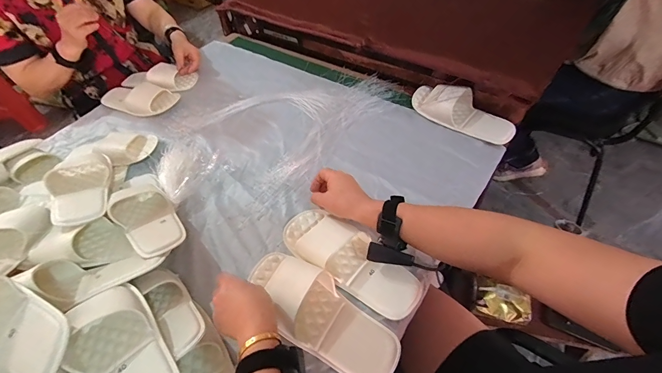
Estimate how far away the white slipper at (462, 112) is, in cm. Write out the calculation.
Edge pixels: (414, 92), (516, 132)
Physical size parallel to the image plane ≈ 24.7 cm
Apparent size = √((516 − 414)² + (132 − 92)²) = 110 px
Focal length ≈ 330 px
Depth = focal length × physical size ÷ apparent size = 330 × 24.7 ÷ 110 = 74.1 cm
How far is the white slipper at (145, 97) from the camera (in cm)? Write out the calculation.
Edge pixels: (101, 102), (180, 95)
Physical size parallel to the image plane ≈ 21.9 cm
Apparent size = √((180 − 101)² + (102 − 95)²) = 79 px
Depth = focal length × physical size ÷ apparent size = 330 × 21.9 ÷ 79 = 91.5 cm
